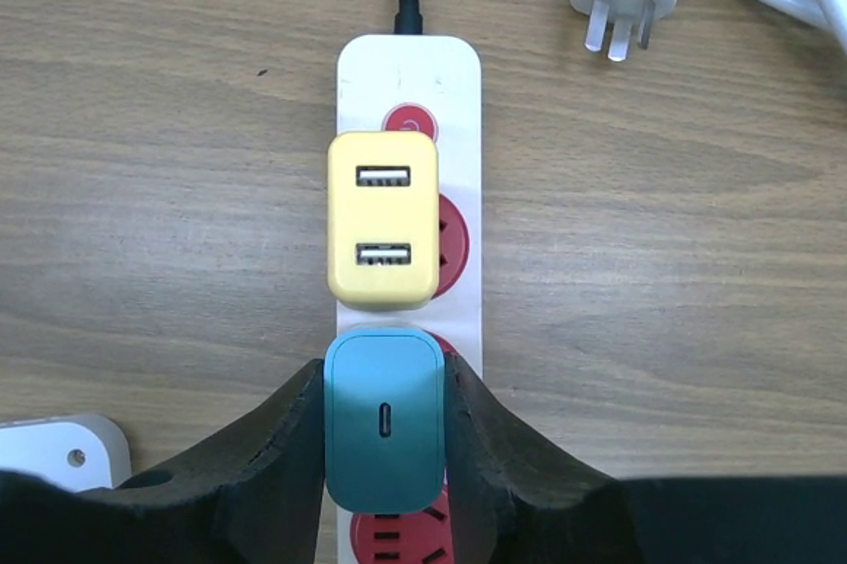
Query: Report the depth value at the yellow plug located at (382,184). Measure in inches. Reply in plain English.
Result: Relative to the camera, the yellow plug located at (382,184) sits at a depth of 5.2 in.
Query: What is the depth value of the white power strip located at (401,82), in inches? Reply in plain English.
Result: In this image, the depth of the white power strip located at (401,82) is roughly 7.0 in.
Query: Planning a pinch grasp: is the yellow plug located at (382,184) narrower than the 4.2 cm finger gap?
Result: yes
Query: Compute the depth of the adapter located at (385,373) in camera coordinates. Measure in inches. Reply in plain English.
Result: Measured from the camera, the adapter located at (385,373) is 5.2 in away.
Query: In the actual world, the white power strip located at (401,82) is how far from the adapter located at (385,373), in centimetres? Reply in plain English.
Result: The white power strip located at (401,82) and the adapter located at (385,373) sit about 9.6 cm from each other.
